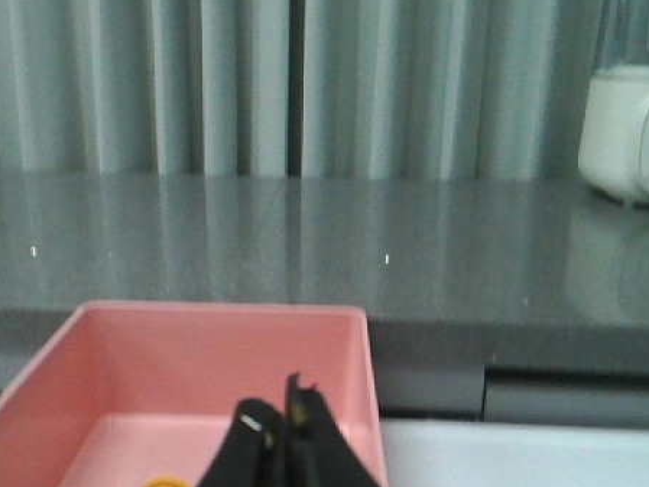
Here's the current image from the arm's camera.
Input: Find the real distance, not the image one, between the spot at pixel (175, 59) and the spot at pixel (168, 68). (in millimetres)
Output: Approximately 20 millimetres.
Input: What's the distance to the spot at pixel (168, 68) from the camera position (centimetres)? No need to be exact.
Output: It's 117 centimetres away.
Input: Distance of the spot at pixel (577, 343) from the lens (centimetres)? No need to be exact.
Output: I'd say 61 centimetres.
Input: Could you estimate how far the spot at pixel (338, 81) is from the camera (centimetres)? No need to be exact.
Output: 119 centimetres or so.
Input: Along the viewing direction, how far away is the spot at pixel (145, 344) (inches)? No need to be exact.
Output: I'd say 23 inches.
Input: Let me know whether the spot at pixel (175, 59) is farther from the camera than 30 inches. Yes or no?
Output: Yes.
